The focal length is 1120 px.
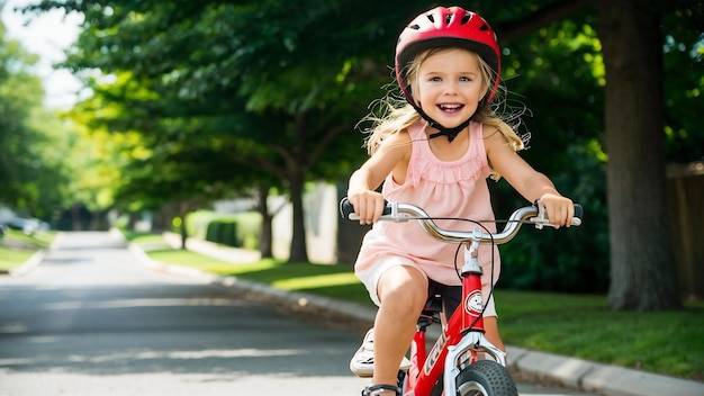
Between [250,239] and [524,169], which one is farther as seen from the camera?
[250,239]

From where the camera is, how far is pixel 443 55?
13.8ft

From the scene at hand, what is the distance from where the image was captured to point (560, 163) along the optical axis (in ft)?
64.5

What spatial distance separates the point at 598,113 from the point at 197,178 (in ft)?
49.6

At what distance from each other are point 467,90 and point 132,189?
1257 inches

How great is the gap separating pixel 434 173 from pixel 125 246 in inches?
2469

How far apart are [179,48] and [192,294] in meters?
8.96

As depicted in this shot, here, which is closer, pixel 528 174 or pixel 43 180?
pixel 528 174

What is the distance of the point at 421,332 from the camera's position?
14.8 feet

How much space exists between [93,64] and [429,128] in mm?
13424

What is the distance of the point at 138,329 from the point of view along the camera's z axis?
14109mm

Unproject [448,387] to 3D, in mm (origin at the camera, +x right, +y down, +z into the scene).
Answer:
(323, 637, 3779)

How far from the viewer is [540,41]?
17375mm

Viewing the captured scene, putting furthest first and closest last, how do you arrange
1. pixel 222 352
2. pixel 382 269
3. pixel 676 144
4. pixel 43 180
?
pixel 43 180 > pixel 676 144 > pixel 222 352 > pixel 382 269

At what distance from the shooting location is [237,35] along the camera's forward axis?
12.2 m

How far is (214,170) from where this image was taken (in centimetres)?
3073

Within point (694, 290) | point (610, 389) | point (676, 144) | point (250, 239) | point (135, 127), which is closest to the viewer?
point (610, 389)

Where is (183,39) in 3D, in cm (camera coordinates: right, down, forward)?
(-221, -207, 1476)

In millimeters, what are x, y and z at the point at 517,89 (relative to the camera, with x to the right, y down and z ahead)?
(2480, -1623, 16812)

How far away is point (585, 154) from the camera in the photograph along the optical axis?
18.2 meters

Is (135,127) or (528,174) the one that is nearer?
(528,174)

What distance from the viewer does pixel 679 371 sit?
7770 mm

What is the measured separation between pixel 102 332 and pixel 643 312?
640 cm
